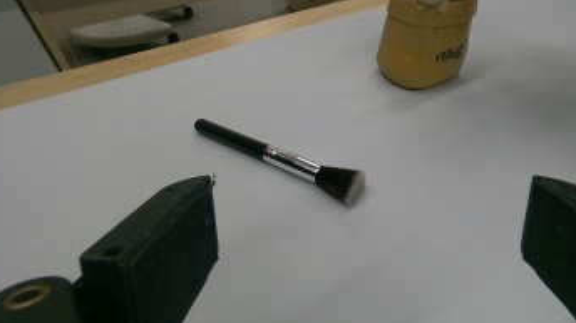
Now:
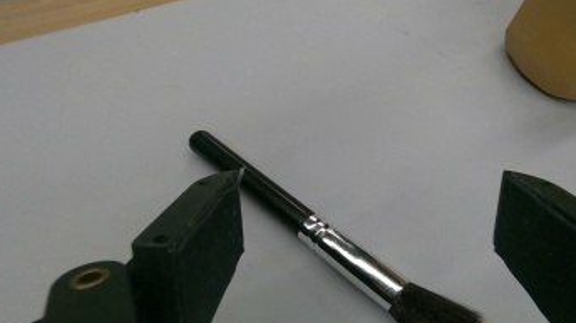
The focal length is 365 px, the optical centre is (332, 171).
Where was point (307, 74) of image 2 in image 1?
[262, 91]
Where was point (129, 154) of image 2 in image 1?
[156, 138]
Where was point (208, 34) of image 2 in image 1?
[197, 77]
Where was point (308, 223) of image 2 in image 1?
[268, 149]
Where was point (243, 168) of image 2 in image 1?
[228, 131]
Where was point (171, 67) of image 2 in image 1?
[175, 95]
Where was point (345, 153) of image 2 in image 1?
[288, 124]
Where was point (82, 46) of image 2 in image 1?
[114, 89]
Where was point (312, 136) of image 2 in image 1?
[267, 119]
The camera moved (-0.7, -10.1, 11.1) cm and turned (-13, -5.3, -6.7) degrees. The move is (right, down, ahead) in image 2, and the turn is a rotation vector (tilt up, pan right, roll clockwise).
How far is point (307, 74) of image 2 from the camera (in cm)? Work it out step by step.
Same point in image 1: (262, 91)
Lens distortion: small
Without the rotation = (262, 91) rotated by (13, 5.3, 6.7) degrees = (308, -7)
Disparity in y = -7 - 74 = -81 px
Pixels from centre = -7 - 171 = -178 px
Depth = (focal length * move down - pixels from centre * move ahead) / disparity = (365 * (-10.1) - (-178) * 11.1) / (-81) = (-3686.5 - (-1975.8)) / (-81) = -1710.7 / (-81) = 21.1 cm
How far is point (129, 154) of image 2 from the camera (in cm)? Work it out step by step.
Same point in image 1: (156, 138)
Lens distortion: small
Without the rotation = (156, 138) rotated by (13, 5.3, 6.7) degrees = (198, 35)
Disparity in y = 35 - 154 = -119 px
Pixels from centre = 35 - 171 = -136 px
Depth = (focal length * move down - pixels from centre * move ahead) / disparity = (365 * (-10.1) - (-136) * 11.1) / (-119) = (-3686.5 - (-1509.6)) / (-119) = -2176.9 / (-119) = 18.3 cm
